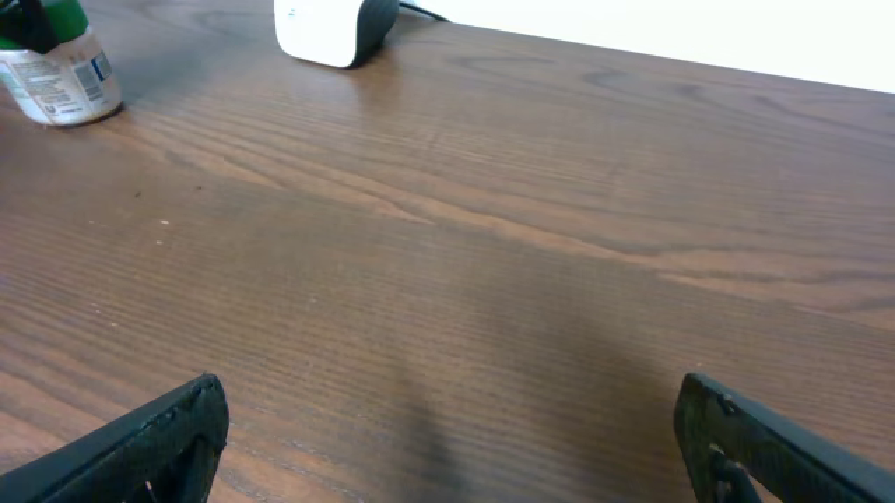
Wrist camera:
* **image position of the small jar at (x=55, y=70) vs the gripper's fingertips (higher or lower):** higher
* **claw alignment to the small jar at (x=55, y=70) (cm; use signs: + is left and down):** 27.6, -5.4
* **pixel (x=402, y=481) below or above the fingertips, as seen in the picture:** below
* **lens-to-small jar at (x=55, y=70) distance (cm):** 31.8
